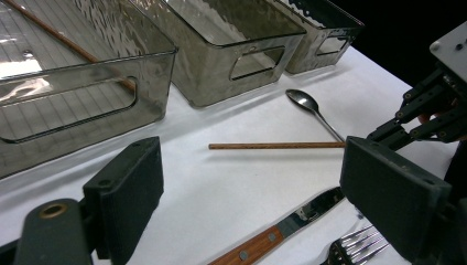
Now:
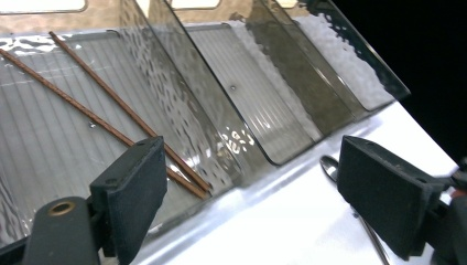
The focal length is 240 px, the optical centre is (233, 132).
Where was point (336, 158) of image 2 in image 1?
[306, 92]
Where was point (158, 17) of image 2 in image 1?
out of view
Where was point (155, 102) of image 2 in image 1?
[102, 41]
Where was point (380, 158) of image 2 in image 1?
on the gripper
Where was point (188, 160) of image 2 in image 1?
hidden
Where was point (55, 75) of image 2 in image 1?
out of view
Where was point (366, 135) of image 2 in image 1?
[333, 76]
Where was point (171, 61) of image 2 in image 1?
out of view
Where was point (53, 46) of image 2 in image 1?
out of view
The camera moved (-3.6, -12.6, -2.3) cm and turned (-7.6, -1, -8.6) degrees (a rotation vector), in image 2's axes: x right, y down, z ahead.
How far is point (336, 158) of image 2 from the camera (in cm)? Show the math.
In image 1: (306, 92)
Lens distortion: small
With the camera's turn undone = (306, 92) rotated by (7.6, 1, 8.6) degrees = (321, 70)
Disparity in y = 70 - 158 = -88 px
Pixels from centre = 70 - 132 = -62 px
Depth = (focal length * move down - pixels from centre * move ahead) / disparity = (240 * (-12.6) - (-62) * (-2.3)) / (-88) = (-3024 - 142.6) / (-88) = -3166.6 / (-88) = 36.0 cm
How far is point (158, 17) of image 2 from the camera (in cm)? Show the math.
In image 1: out of view, so can't triangulate
Depth by eye ≈ 28.1 cm
